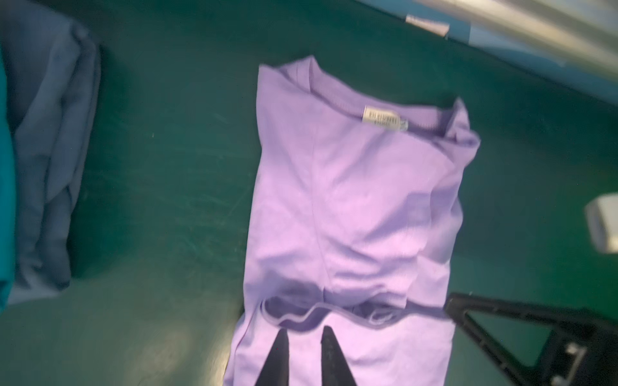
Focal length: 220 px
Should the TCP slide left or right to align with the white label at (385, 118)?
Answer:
Right
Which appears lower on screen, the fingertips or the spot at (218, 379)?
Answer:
The spot at (218, 379)
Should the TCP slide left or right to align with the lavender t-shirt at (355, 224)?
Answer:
Right
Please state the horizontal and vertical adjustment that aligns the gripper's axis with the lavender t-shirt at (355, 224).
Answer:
Right by 0.050 meters, down by 0.031 meters
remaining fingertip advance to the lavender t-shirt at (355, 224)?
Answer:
0.118 meters
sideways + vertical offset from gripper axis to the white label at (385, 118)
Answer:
Right by 0.082 meters, up by 0.056 meters
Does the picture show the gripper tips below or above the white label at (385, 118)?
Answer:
Below
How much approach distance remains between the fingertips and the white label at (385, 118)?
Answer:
0.167 meters
